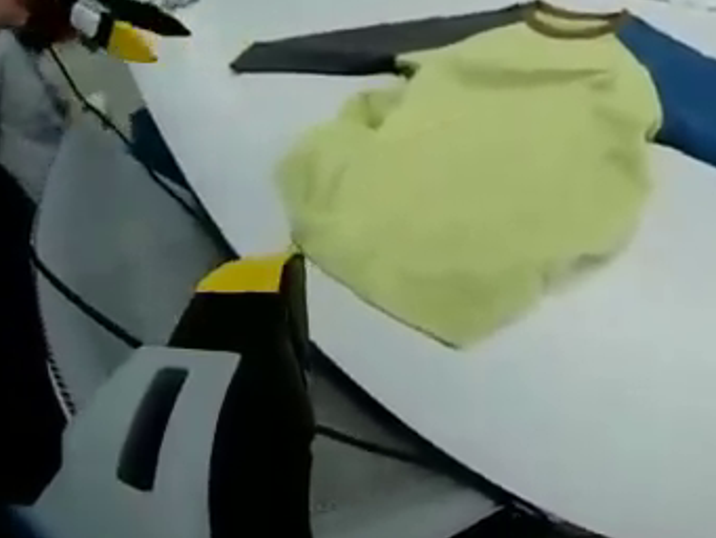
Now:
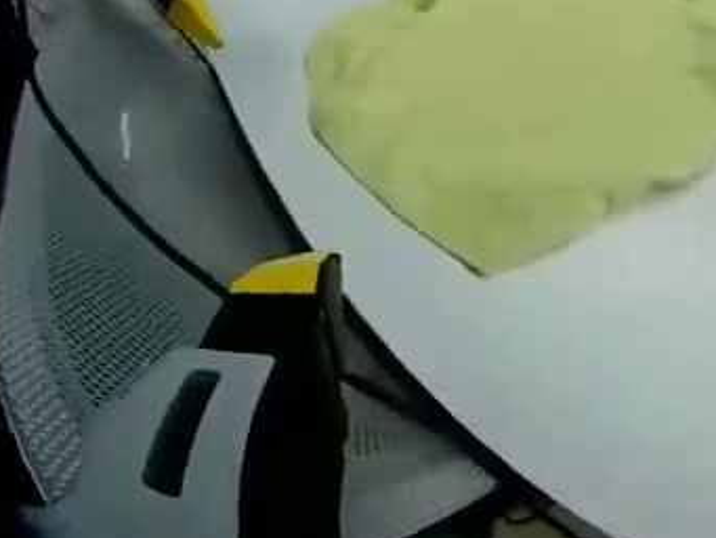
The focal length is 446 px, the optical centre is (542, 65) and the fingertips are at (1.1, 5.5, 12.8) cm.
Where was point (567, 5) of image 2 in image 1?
[497, 111]
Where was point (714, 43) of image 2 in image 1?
[625, 129]
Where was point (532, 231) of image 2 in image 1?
[492, 308]
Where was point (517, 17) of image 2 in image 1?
[455, 128]
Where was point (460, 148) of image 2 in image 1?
[423, 248]
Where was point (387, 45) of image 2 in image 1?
[348, 163]
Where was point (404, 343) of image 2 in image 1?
[401, 405]
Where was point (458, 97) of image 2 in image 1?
[415, 205]
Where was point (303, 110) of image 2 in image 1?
[285, 229]
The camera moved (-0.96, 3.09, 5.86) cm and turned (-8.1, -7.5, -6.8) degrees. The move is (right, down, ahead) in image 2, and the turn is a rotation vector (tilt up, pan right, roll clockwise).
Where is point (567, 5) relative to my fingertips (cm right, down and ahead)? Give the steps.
In image 1: (497, 111)
Lens distortion: small
Corrected for the turn = (497, 111) rotated by (8.1, 7.5, 6.8) degrees = (554, 46)
Parallax in y = 46 - 5 = 41 px
Pixels from centre = 46 - 65 = -19 px
Depth = (focal length × move down - pixels from centre × move ahead) / parallax = (446 × 3.09 - (-19) × 5.86) / 41 = (1378.14 - (-111.34)) / 41 = 1489.48 / 41 = 36.3 cm
Right of the camera = (x - centre x) × depth / focal length = (567 - 542) × 36.3 / 446 = 2.0 cm
Down from the camera = (y - centre y) × depth / focal length = (5 - 65) × 36.3 / 446 = -4.9 cm
From the fingertips = (right, down, depth) - fingertips = (2.0, -4.9, 36.3) - (1.1, 5.5, 12.8) = (0.9, -10.4, 23.5) cm
Between the fingers? no
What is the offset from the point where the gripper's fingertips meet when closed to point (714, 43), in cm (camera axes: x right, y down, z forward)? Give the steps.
In image 1: (625, 129)
Lens distortion: too large to triangulate
Estimated depth ≈ 30.7 cm
Right of the camera ≈ 12.5 cm
Down from the camera ≈ -1.6 cm
From the fingertips = (right, down, depth) - fingertips = (12.5, -1.6, 30.7) - (1.1, 5.5, 12.8) = (11.4, -7.1, 17.9) cm
Between the fingers? no
